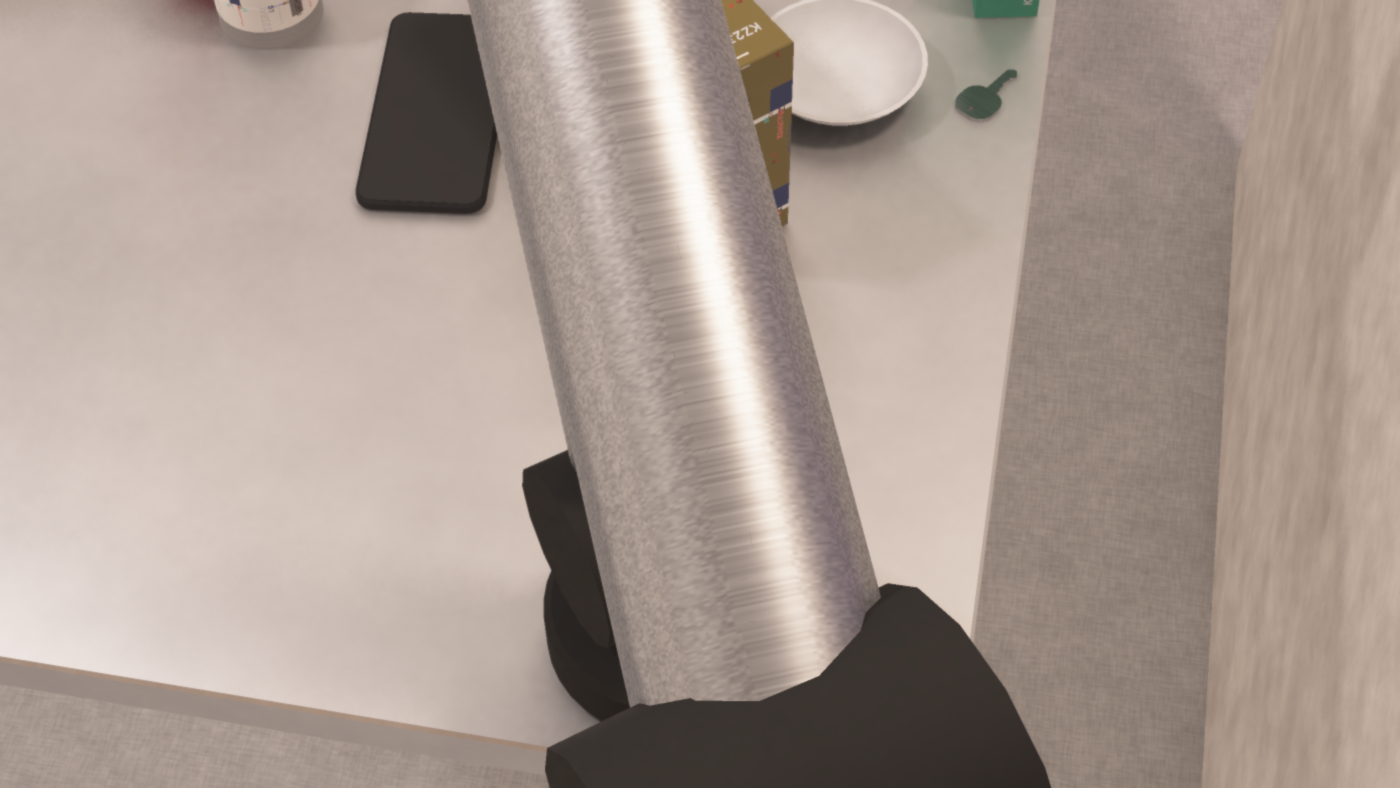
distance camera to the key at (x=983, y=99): 1.31 m
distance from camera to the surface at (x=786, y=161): 1.21 m
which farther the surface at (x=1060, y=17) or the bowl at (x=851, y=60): the surface at (x=1060, y=17)
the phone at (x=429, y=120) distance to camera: 1.29 m
